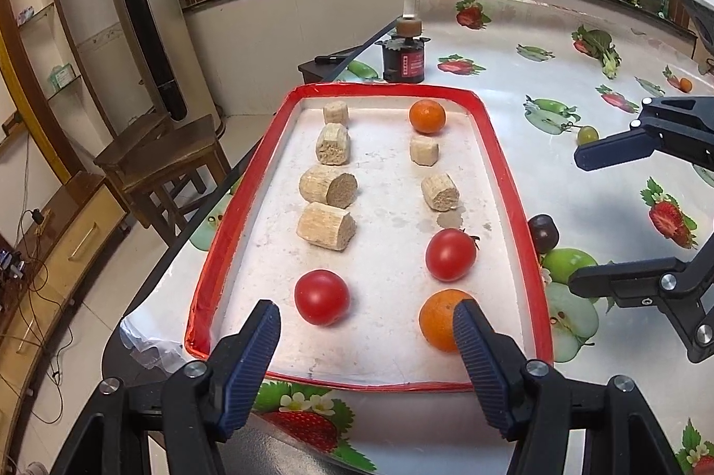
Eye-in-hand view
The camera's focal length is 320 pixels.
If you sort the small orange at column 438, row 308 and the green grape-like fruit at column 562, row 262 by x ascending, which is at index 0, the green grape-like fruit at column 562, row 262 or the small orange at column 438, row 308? the small orange
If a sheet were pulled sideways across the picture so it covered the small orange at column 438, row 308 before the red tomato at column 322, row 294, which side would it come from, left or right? right
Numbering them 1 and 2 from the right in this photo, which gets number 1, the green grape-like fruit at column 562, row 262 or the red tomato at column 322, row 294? the green grape-like fruit
